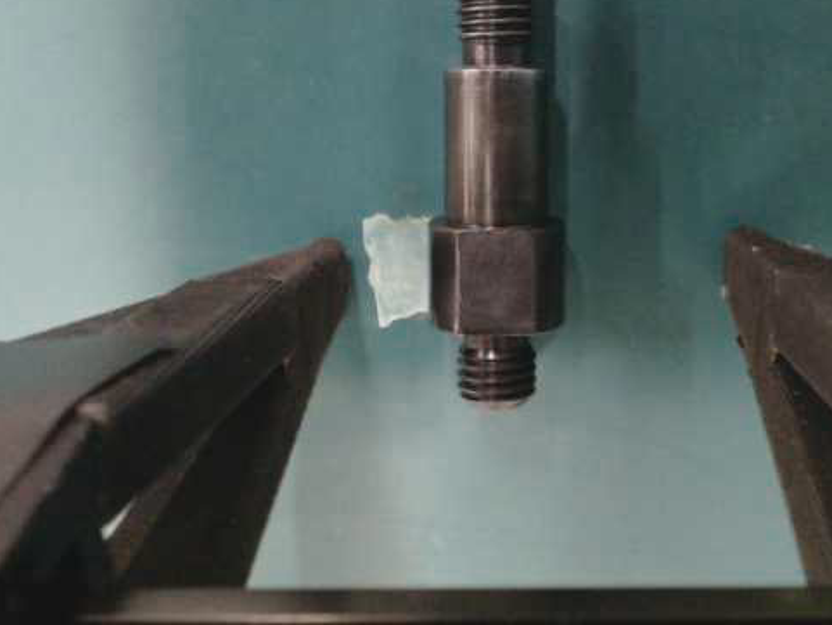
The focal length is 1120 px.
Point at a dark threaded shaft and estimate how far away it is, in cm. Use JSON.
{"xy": [497, 364], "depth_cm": 15.8}
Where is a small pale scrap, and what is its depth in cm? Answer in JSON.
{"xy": [396, 243], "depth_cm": 16.8}
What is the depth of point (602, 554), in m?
0.180
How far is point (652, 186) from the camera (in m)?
0.169
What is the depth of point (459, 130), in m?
0.157
